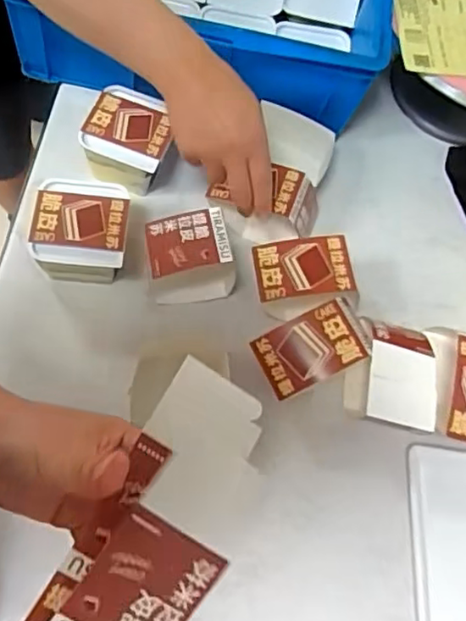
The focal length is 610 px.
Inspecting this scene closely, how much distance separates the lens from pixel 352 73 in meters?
0.641

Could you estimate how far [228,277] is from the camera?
67.2 centimetres

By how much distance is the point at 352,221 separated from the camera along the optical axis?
0.747 metres

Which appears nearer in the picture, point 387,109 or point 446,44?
point 446,44

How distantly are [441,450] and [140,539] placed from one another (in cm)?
40.5

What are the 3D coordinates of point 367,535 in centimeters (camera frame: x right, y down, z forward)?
(11.7, 19.8, 62.3)

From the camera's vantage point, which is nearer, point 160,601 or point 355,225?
point 160,601

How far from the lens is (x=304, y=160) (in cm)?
75.7

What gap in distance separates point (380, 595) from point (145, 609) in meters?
0.334

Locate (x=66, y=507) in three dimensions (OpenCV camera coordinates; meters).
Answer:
(-0.104, 0.116, 0.386)

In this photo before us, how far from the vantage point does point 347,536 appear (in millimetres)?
622

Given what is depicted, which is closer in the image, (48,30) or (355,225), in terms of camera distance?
(48,30)

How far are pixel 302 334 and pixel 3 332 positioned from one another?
1.029 ft

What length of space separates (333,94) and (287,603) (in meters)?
0.507

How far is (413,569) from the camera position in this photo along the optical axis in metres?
0.616

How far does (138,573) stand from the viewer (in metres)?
0.329

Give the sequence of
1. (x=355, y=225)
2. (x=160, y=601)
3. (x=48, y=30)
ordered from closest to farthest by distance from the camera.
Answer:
(x=160, y=601) → (x=48, y=30) → (x=355, y=225)

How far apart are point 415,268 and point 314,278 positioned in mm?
175

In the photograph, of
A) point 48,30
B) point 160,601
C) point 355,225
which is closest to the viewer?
point 160,601

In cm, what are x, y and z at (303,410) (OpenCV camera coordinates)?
(6.6, 9.3, 65.5)

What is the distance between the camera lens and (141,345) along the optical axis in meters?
0.635

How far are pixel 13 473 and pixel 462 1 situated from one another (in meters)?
0.681

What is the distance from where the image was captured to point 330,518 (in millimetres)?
627
